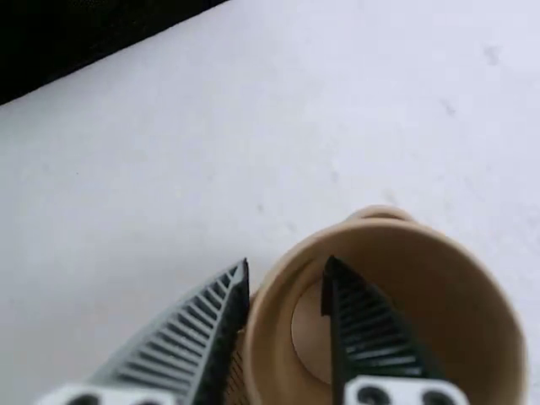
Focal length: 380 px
How far from the camera would you say pixel [183, 323] is? Report lengths in inches. Answer: around 3.8 inches
Depth estimate for pixel [106, 292], please. Report lengths in inches. Answer: around 11.2 inches
Can you tell how far pixel [89, 362] is from the camera? Report lengths in inches. Answer: around 10.8 inches
How far from the camera would you say pixel [165, 46] is? Report lengths in inches. Answer: around 13.1 inches
what depth is pixel [442, 207] at
Report lengths in inches. Answer: around 11.3 inches
